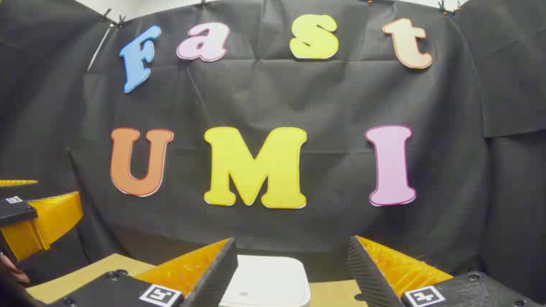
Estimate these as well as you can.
In this image, the depth of the spot at x=317, y=272 is roughly 0.719 m.
In camera coordinates, the black cloth wall at x=293, y=103 has a depth of 0.792 m.
The segment joining the spot at x=282, y=127 and the black cloth wall at x=293, y=103 has a length of 0.107 m.
The distance separating the spot at x=286, y=146 and the spot at x=337, y=30 is roughly 0.594 m.
The estimated depth of the spot at x=286, y=146 from the camera is 0.764 m.
The camera is separated from the spot at x=282, y=127 by 0.777 m.
